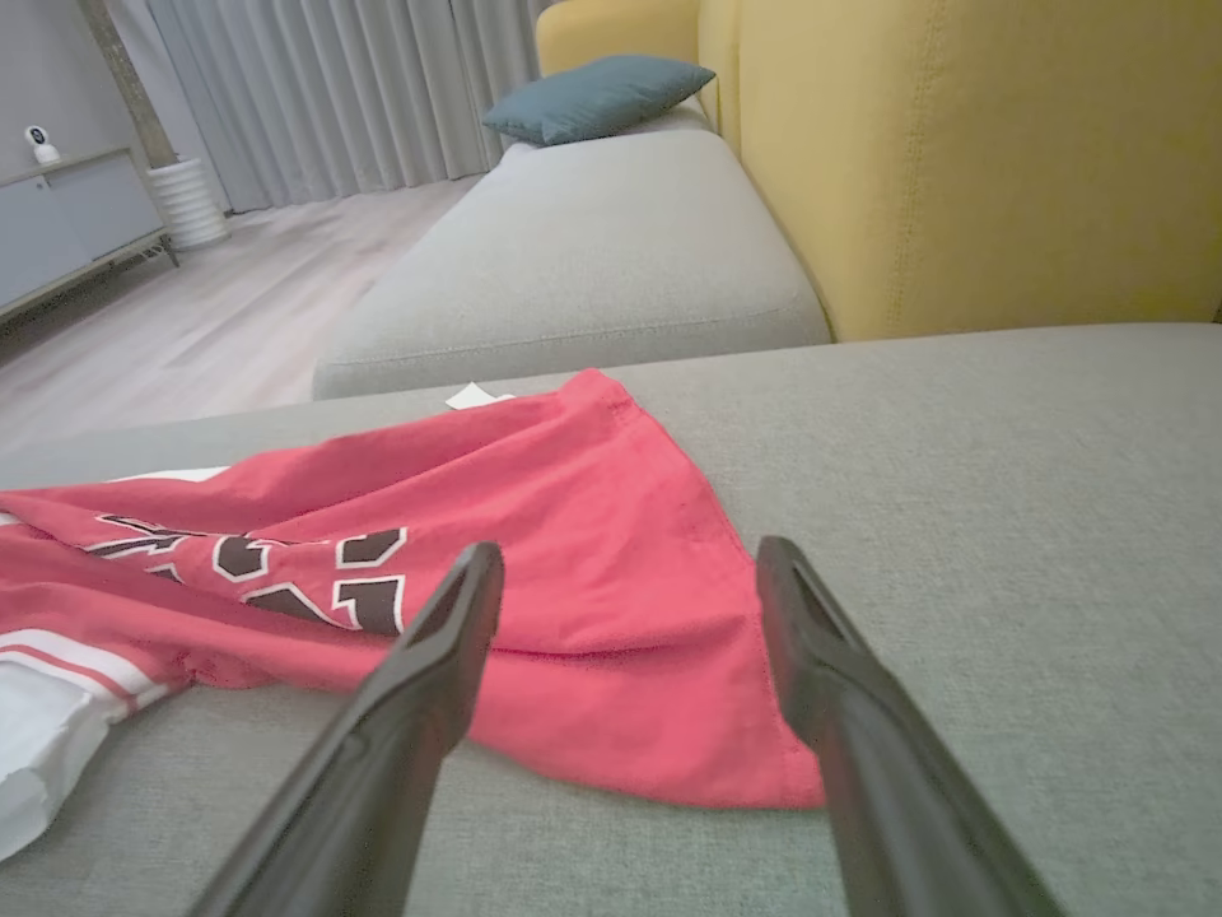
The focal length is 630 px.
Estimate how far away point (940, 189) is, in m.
0.479
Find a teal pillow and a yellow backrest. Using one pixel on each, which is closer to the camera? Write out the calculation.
Teal pillow: pixel (593, 99), depth ≈ 148.9 cm
Yellow backrest: pixel (1011, 154), depth ≈ 45.1 cm
Compare the depths: 45.1 < 148.9
Closer to the camera: yellow backrest
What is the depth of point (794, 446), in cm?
32.7
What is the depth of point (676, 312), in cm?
61.5
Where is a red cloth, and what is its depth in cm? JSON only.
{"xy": [94, 581], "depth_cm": 27.5}
